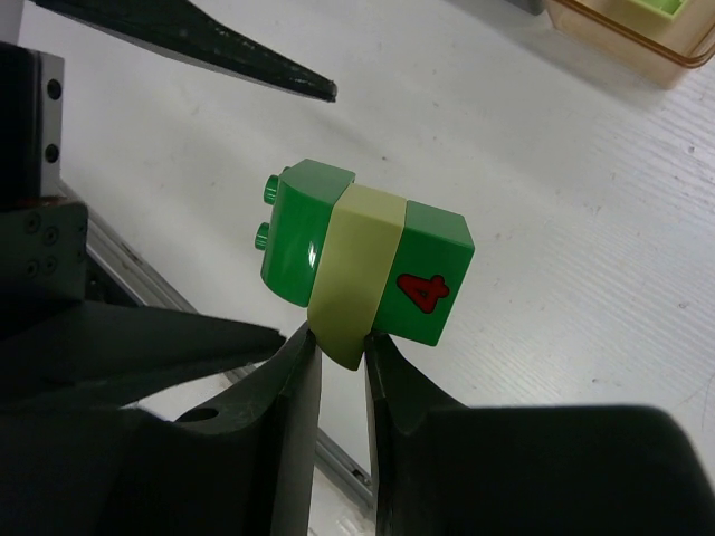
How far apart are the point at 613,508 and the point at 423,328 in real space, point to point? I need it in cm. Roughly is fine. Straight line: 10 cm.
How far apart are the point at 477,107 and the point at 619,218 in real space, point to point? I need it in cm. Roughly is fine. Straight line: 10 cm.
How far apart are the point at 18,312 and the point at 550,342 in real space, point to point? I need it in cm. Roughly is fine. Straight line: 26 cm.
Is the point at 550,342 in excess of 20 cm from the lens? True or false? true
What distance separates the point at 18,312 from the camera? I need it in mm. Roughly 133 mm.
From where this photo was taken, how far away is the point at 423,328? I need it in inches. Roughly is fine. It's about 5 in away.
